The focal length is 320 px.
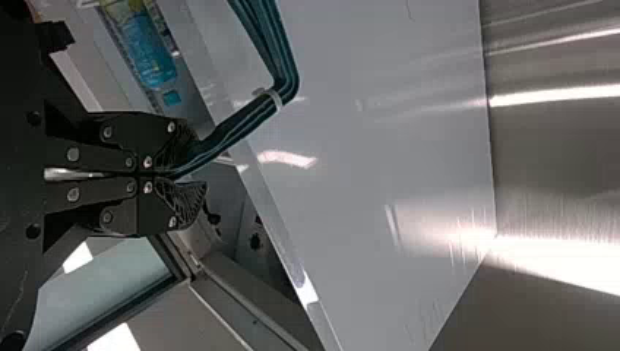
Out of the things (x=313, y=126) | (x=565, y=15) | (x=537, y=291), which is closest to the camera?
(x=313, y=126)

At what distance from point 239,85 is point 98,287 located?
70.9cm

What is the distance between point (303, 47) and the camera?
0.272 metres

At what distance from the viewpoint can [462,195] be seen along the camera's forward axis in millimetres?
528

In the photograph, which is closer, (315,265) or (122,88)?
(315,265)

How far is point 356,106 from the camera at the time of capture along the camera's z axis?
0.325 metres

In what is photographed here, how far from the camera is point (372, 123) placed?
1.134ft

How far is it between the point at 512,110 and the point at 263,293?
0.570 m

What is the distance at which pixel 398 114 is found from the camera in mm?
377

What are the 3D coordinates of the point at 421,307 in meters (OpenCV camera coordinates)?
(0.171, 0.205, 0.483)

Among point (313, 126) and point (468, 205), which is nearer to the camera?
point (313, 126)

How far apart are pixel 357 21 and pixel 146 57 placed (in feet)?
1.225

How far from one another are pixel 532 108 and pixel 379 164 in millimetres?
339

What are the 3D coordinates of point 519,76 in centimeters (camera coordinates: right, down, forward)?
(33.7, -15.7, 50.5)

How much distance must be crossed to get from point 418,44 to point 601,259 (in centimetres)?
53.3

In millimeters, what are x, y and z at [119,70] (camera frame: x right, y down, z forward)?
(-323, -175, 531)

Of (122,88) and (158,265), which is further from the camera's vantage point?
(158,265)

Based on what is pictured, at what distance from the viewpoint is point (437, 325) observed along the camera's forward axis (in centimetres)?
53.5

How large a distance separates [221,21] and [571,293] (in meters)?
0.794

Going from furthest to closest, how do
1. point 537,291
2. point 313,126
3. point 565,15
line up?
point 537,291
point 565,15
point 313,126

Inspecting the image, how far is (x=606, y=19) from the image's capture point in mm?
418

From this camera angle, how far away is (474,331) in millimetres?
843

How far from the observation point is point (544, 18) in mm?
454
